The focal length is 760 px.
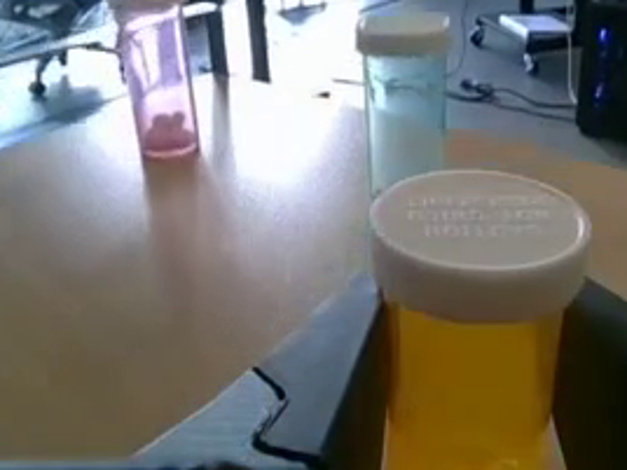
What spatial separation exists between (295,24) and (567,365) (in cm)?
415.6

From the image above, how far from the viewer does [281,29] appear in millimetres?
3993

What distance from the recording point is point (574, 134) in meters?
2.67

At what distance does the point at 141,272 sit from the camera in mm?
212

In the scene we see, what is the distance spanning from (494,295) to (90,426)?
0.11 metres

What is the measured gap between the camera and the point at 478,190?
95mm

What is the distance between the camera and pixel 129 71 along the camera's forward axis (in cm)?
27.8

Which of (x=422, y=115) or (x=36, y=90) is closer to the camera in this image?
(x=422, y=115)

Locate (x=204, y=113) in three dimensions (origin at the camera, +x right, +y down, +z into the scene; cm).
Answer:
(-4.3, -5.0, 31.3)

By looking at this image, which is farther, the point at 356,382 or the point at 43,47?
the point at 43,47

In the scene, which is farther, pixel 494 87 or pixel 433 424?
pixel 494 87

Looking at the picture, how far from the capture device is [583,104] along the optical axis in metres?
2.67

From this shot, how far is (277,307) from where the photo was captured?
193mm

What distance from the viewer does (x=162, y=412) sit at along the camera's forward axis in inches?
6.51

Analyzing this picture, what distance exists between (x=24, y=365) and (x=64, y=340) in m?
0.01

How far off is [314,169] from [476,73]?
3198 millimetres

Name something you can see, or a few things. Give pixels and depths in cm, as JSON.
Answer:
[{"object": "pale green bottle", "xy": [403, 97], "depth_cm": 20.3}, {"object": "orange bottle", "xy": [473, 382], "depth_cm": 8.6}, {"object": "pink bottle", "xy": [157, 66], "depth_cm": 27.5}]

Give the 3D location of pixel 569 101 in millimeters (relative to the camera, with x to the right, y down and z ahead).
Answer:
(1034, -536, 2927)
